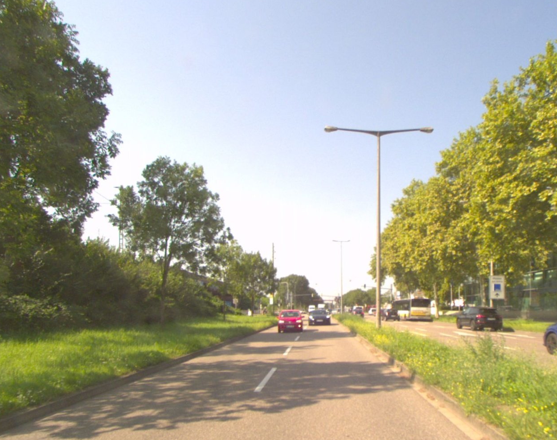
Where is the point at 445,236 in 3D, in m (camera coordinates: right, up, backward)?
(14.89, -1.36, -35.13)

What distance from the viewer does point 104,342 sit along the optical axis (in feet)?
50.2

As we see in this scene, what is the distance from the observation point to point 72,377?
343 inches

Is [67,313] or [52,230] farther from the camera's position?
[52,230]

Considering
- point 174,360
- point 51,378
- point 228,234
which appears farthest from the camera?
point 228,234

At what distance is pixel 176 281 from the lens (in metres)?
30.6

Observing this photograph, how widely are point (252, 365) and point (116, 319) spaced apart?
50.4 ft

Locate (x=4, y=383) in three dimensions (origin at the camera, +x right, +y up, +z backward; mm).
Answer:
(-5234, -3177, -7964)

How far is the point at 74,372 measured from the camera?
9355mm

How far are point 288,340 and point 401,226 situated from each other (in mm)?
33296

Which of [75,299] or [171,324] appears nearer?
[75,299]

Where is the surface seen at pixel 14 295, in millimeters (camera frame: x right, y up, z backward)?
(-10996, -3326, -18198)

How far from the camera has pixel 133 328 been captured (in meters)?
22.3

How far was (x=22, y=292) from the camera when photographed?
61.2ft

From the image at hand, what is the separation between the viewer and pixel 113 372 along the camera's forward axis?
8.99 metres

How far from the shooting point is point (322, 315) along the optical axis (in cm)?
3433

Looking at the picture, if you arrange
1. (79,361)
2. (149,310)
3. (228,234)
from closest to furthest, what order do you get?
(79,361), (228,234), (149,310)

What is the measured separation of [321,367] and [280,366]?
1.22m

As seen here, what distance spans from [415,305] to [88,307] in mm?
33844

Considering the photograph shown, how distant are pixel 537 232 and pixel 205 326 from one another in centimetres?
2175

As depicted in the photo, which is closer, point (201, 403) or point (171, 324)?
point (201, 403)

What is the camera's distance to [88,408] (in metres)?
7.05

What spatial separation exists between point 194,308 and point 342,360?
27.8 metres
